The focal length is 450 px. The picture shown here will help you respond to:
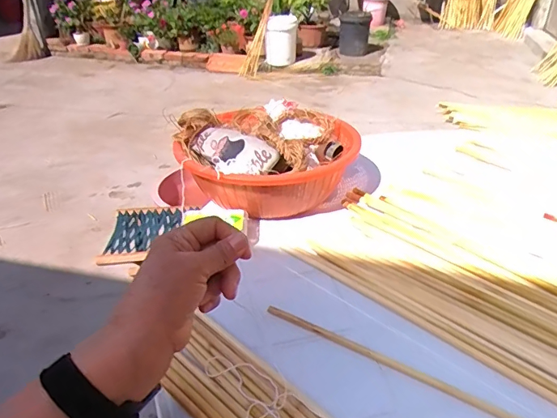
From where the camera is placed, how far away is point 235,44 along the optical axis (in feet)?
9.025

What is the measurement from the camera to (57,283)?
60.98 inches

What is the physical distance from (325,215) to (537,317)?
11.39 inches

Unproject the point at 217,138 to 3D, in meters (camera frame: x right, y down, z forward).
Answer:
(-0.083, -0.097, 0.622)

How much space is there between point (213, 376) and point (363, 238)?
277 mm

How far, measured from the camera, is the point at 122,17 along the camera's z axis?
8.405 ft

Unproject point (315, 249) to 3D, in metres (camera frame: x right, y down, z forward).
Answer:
(0.046, 0.051, 0.567)

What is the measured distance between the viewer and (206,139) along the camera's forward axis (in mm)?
642

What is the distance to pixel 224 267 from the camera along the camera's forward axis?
36.2 centimetres

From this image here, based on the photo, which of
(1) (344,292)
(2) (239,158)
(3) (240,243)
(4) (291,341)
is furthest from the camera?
(2) (239,158)

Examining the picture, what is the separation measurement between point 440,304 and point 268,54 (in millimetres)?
2577

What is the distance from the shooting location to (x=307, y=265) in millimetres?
560

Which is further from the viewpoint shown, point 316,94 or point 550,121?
point 316,94

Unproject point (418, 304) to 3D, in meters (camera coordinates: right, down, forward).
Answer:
(0.156, 0.106, 0.499)

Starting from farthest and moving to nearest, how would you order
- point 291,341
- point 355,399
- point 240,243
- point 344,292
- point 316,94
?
point 316,94, point 344,292, point 291,341, point 355,399, point 240,243

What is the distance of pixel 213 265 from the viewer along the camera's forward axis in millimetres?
350

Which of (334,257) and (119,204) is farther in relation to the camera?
(119,204)

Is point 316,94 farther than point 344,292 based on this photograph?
Yes

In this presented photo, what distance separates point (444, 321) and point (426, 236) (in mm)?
133

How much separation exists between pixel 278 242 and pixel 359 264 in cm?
11.5

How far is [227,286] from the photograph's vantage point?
1.183 feet

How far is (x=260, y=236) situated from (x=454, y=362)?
28.1cm

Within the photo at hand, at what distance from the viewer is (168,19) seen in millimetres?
2569
